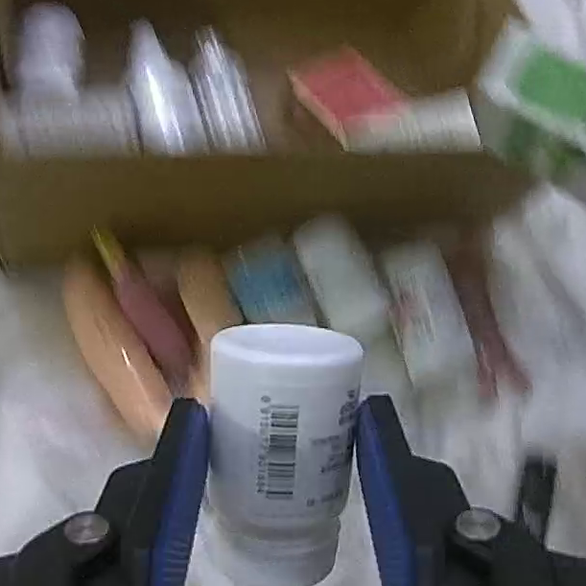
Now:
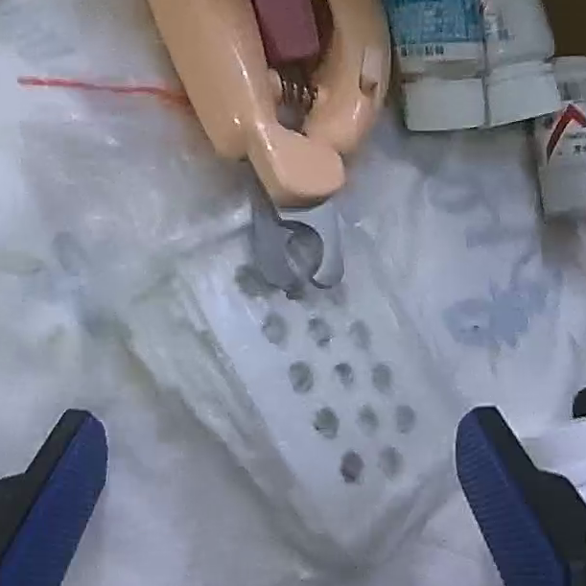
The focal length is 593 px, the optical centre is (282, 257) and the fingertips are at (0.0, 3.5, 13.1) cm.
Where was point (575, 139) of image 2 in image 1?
[415, 325]
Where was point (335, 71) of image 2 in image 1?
[200, 358]
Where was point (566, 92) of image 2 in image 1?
[396, 289]
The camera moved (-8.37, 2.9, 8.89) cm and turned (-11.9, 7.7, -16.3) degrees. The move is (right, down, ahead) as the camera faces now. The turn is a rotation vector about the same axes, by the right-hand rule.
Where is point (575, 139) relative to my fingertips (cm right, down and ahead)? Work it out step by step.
In image 1: (415, 325)
Lens distortion: too large to triangulate
Estimated depth ~ 19.2 cm
Right of the camera ~ 10.6 cm
Down from the camera ~ -4.3 cm
Offset = (right, down, depth) - fingertips = (10.6, -4.3, 19.2) - (0.0, 3.5, 13.1) = (10.6, -7.8, 6.1) cm
Would closing now pinch that exact spot? no
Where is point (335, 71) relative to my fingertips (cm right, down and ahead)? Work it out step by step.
In image 1: (200, 358)
Lens distortion: small
Without the rotation = (200, 358) rotated by (11.9, -7.7, 16.3) degrees = (110, 197)
Parallax in x = 110 - 335 = -225 px
Pixels from centre = 110 - 282 = -172 px
Depth = (focal length * move right - pixels from centre * move ahead) / parallax = (593 * (-8.37) - (-172) * 8.89) / (-225) = (-4963.41 - (-1529.08)) / (-225) = -3434.33 / (-225) = 15.3 cm
Right of the camera ~ 1.4 cm
Down from the camera ~ -5.0 cm
Offset = (right, down, depth) - fingertips = (1.4, -5.0, 15.3) - (0.0, 3.5, 13.1) = (1.4, -8.5, 2.2) cm
Would closing now pinch that exact spot? no
